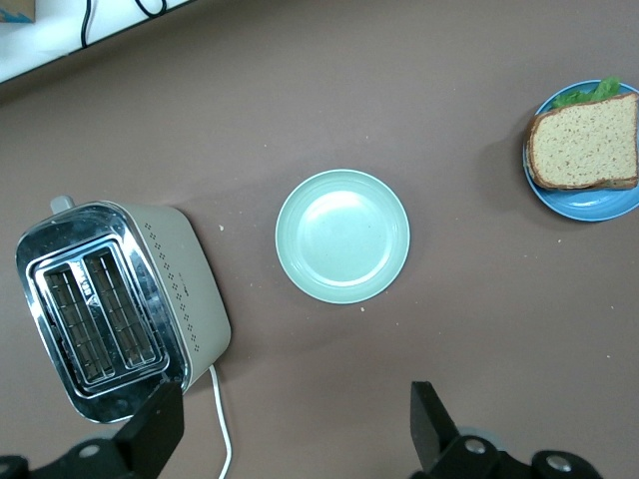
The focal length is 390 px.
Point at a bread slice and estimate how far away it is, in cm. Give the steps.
Position in the image: (582, 144)
Opposite edges: (582, 104), (583, 187)
Size in pixels = sqrt((583 - 582)**2 + (187 - 104)**2) = 83 px
True size ~ 11.0 cm
Distance = focal length * true size / size in pixels = 390 * 11.0 / 83 = 51.7 cm
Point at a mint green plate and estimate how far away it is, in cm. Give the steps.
Position in the image: (342, 232)
Opposite edges: (342, 170), (342, 303)
Size in pixels = 303 - 170 = 133 px
True size ~ 19.9 cm
Distance = focal length * true size / size in pixels = 390 * 19.9 / 133 = 58.4 cm
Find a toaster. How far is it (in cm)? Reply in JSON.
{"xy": [125, 303], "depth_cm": 44.1}
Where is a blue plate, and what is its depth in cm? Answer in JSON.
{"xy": [600, 205], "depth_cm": 55.8}
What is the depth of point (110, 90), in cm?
60.6
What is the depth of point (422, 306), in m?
0.59
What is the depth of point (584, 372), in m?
0.58
